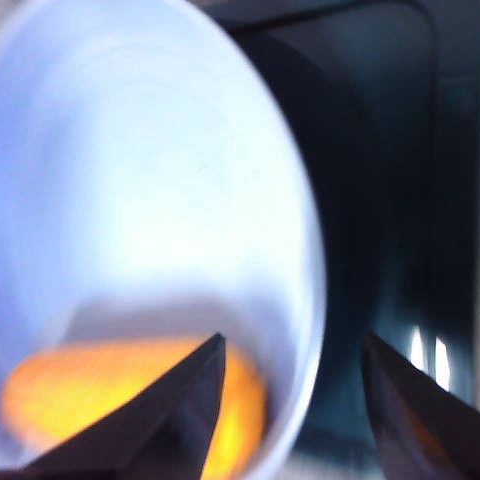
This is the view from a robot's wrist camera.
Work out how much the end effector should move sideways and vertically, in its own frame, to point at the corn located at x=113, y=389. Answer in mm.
60 mm left, 28 mm down

